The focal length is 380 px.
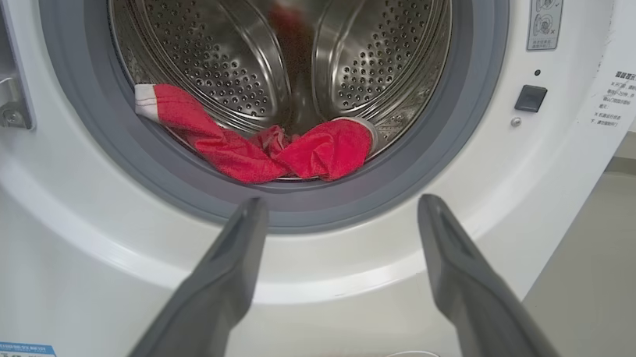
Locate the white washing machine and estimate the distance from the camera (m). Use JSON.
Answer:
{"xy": [76, 249], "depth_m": 0.338}

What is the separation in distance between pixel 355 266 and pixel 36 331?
32.6 cm

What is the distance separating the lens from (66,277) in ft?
1.157

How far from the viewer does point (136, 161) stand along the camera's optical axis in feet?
1.063

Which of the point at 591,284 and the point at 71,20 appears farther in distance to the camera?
the point at 591,284

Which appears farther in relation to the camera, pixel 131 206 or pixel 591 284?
pixel 591 284

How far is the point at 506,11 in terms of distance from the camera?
255mm

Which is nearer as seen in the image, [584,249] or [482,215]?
[482,215]

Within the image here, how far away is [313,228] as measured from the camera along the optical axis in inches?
14.70

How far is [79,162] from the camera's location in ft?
1.026

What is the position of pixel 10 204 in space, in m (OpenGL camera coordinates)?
(-0.245, -0.021, -0.311)

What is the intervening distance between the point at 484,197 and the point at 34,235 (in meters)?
0.395

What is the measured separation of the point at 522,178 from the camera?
1.071 ft

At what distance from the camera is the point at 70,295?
14.34 inches

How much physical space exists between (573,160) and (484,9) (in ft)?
0.496

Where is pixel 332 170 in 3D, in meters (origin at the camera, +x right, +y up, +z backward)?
(0.016, 0.008, -0.403)

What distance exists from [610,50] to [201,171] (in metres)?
0.349

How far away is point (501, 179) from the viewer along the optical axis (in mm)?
337
